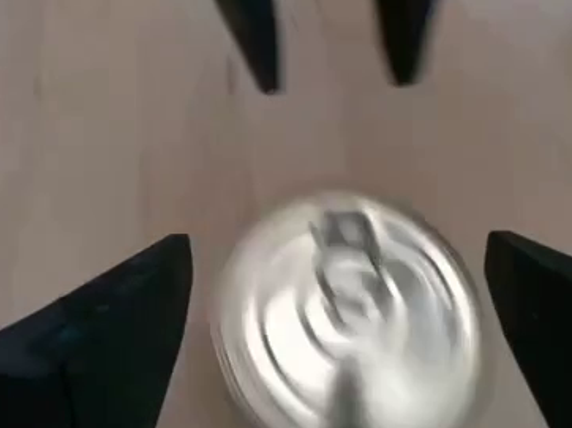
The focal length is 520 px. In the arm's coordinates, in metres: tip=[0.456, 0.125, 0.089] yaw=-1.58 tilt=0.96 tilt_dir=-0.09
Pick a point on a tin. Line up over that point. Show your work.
Tin: at (315, 334)
Where the gripper would land: (284, 366)
Offset right in the picture: about 0.011 m
Offset up in the picture: about 0.012 m
Picture right, in the arm's axes = (cos(yaw), sin(yaw)) = (cos(-1.58), sin(-1.58)) = (-0.009, -1.000)
Picture up, in the arm's axes = (-sin(yaw), cos(yaw)) = (1.000, -0.009)
Move = offset right * picture right + offset up * picture up = 0.011 * (-0.009, -1.000) + 0.012 * (1.000, -0.009) = (0.012, -0.011) m
Target = tip + move = (0.456, 0.125) + (0.012, -0.011) = (0.468, 0.114) m
Length of the move = sqrt(0.012^2 + (-0.011)^2) = 0.016 m
Lined up before moving (within 0.02 m)? 0.016 < 0.02, so yes
